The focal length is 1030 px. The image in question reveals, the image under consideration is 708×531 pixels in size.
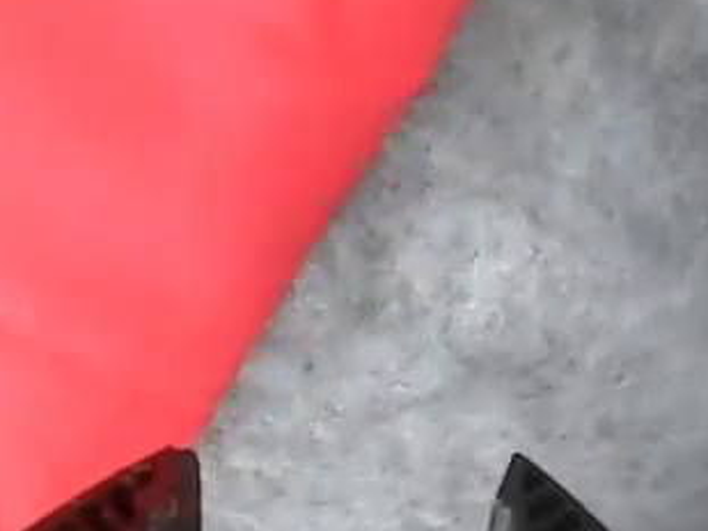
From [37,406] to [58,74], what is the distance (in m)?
0.053

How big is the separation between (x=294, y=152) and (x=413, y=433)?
54 millimetres

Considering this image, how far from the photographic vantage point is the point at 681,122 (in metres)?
0.144

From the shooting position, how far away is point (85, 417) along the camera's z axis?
0.159 m

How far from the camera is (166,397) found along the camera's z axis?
158mm

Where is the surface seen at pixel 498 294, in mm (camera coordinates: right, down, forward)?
(21, 4, 155)

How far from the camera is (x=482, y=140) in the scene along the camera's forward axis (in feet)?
0.473

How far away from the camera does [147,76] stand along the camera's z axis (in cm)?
13.5

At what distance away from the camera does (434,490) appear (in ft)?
0.567

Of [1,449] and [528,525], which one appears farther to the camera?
[1,449]

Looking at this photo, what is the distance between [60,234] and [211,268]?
2.2 cm

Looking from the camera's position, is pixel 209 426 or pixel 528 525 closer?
pixel 528 525

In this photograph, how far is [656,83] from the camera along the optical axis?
0.142 meters

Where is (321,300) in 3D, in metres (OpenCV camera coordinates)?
(-0.005, 0.005, 0.154)

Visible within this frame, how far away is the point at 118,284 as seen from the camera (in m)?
0.148

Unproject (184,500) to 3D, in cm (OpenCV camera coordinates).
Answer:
(-2.0, 2.8, 12.1)

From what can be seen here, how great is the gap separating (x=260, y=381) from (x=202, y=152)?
4.0cm

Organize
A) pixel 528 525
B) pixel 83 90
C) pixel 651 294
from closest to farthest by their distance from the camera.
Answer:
pixel 528 525
pixel 83 90
pixel 651 294

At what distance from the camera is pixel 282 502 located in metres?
0.173

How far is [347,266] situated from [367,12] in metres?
0.038

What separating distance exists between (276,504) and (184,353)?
0.117ft

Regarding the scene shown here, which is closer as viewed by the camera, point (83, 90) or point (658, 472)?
point (83, 90)

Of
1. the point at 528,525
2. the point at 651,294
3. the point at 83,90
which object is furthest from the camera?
the point at 651,294
